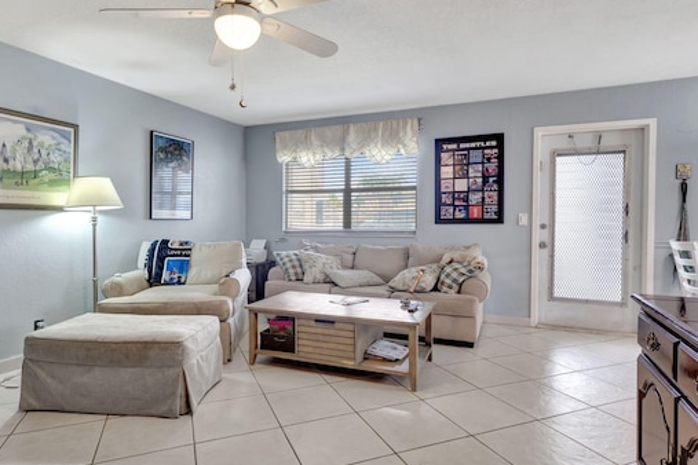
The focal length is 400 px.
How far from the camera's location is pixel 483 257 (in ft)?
13.8

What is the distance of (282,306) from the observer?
298cm

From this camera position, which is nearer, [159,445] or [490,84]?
[159,445]

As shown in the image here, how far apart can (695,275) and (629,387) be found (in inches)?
32.5

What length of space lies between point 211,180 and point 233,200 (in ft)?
1.56

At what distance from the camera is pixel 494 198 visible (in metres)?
4.33

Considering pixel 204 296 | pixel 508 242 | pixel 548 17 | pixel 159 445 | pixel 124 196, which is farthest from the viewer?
pixel 508 242

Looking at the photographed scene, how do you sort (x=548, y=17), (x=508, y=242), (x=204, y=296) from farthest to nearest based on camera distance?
(x=508, y=242), (x=204, y=296), (x=548, y=17)

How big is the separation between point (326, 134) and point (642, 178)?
3.24 meters

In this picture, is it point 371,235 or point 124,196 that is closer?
point 124,196

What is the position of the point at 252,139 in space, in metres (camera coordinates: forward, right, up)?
(5.34, -1.32, 1.27)

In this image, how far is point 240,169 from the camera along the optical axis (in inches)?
208

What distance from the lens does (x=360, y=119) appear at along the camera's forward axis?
4823 millimetres

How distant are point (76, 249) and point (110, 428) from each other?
1807mm

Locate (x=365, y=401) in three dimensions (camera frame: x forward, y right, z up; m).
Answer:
(2.47, 0.09, -1.01)

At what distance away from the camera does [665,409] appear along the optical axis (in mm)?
1315

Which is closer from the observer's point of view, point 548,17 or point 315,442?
point 315,442

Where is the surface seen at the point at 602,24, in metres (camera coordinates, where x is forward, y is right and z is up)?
(2.59, 1.59, 1.32)

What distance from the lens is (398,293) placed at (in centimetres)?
381

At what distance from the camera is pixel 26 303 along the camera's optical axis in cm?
291

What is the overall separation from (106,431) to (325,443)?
1130 mm

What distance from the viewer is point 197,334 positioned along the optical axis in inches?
93.9

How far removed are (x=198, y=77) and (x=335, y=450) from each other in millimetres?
3095
